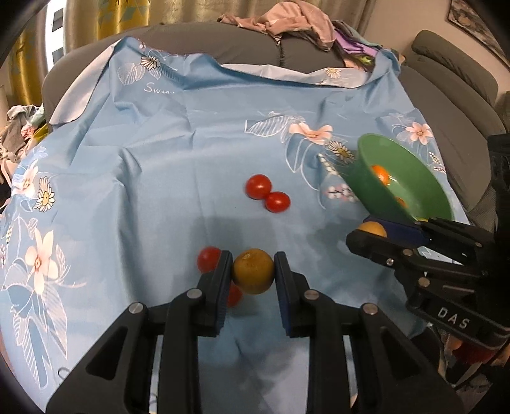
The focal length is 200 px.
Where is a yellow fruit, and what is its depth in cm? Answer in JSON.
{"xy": [254, 266], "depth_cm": 10.3}
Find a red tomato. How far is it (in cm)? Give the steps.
Position in the image: (259, 186)
Endpoints: (245, 186), (271, 186)
Apparent span = 271 - 245 = 26 px
Physical span ~ 3.2 cm
Distance = focal length * physical span / apparent span = 200 * 3.2 / 26 = 24.6 cm
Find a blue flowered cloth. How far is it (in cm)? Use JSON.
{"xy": [108, 219], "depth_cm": 16.6}
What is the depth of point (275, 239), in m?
0.21
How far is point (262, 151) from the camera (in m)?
0.30
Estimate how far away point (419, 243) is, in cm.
10.9
